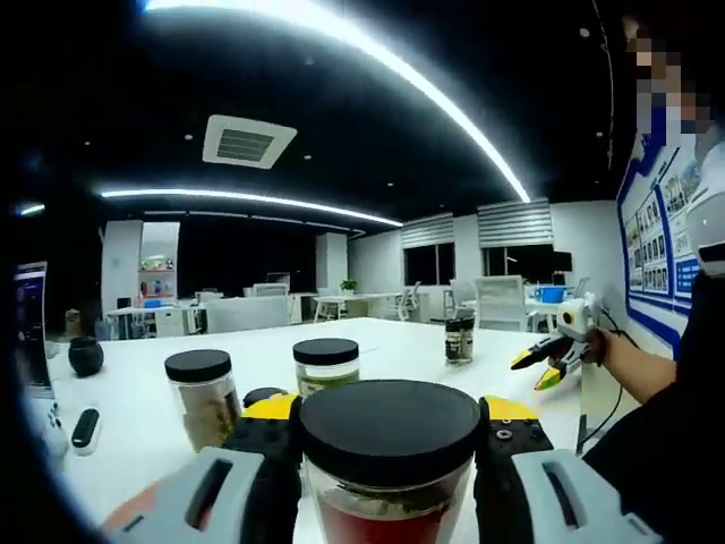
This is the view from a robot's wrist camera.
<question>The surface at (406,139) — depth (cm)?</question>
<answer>The camera is 234.5 cm from the surface at (406,139).</answer>
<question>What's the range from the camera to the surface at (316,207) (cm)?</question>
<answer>The surface at (316,207) sits about 415.5 cm away.</answer>
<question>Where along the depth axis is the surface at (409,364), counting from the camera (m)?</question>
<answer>0.562 m, roughly.</answer>
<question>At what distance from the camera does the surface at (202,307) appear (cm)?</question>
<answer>Roughly 258.8 cm from the viewpoint.</answer>
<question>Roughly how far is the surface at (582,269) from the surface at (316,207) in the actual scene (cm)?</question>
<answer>approx 495.3 cm</answer>
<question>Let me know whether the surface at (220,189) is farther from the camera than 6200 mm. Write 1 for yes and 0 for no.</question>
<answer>0</answer>
